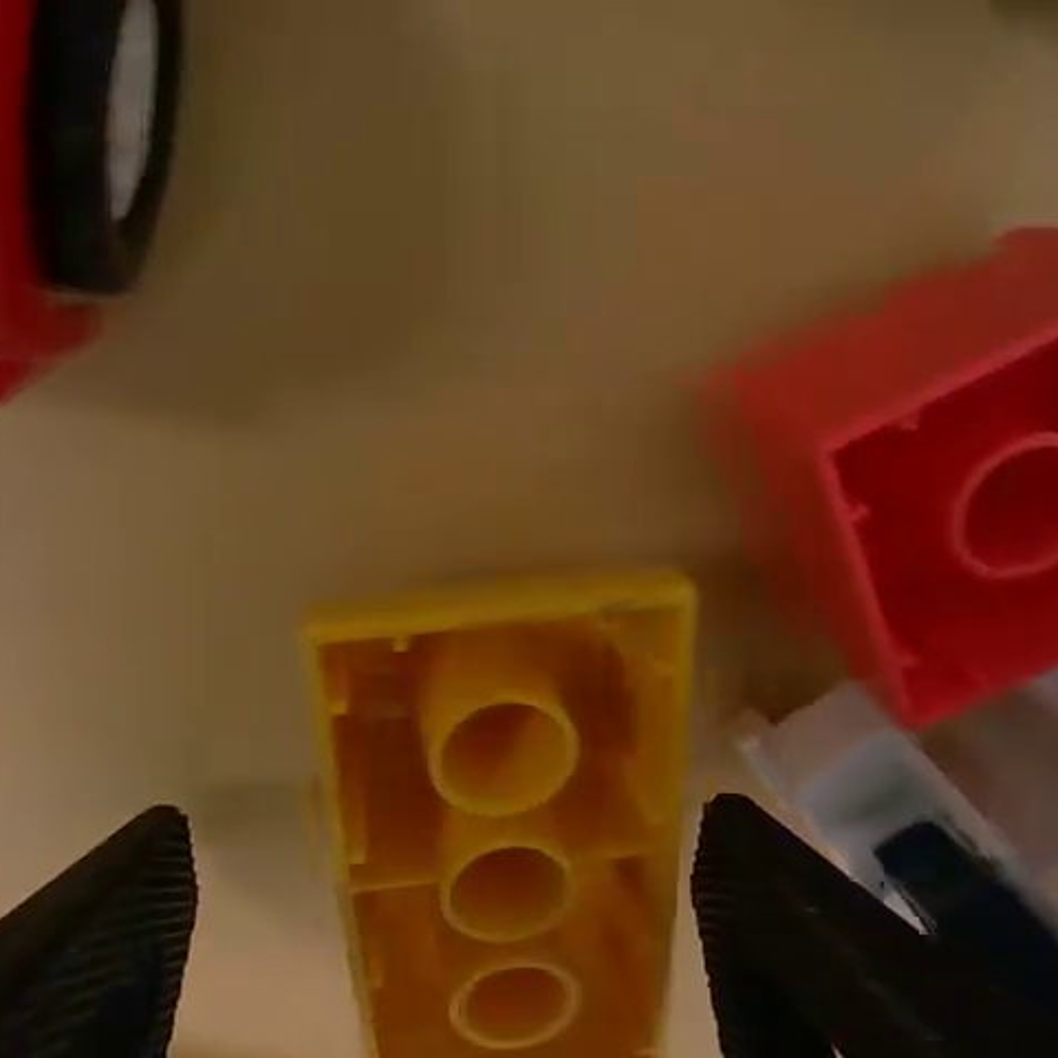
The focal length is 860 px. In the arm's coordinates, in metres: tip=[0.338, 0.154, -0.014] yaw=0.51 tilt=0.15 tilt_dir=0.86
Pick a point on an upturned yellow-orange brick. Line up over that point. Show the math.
Upturned yellow-orange brick: pixel (508, 900)
Going straight down, the gripper lands at: (448, 849)
Offset right in the picture ~ 0.004 m
Offset up in the picture ~ 0.003 m
Picture right, in the arm's axes = (cos(yaw), sin(yaw)) = (cos(0.51), sin(0.51)) = (0.873, 0.488)
Picture up, in the arm's axes = (-sin(yaw), cos(yaw)) = (-0.488, 0.873)
Move = offset right * picture right + offset up * picture up = 0.004 * (0.873, 0.488) + 0.003 * (-0.488, 0.873) = (0.002, 0.005) m
Goal = tip + move = (0.338, 0.154) + (0.002, 0.005) = (0.340, 0.159) m
Distance to move = sqrt(0.002**2 + 0.005**2) = 0.005 m
Lined up before the move (within 0.02 m)? 0.005 < 0.02, so yes
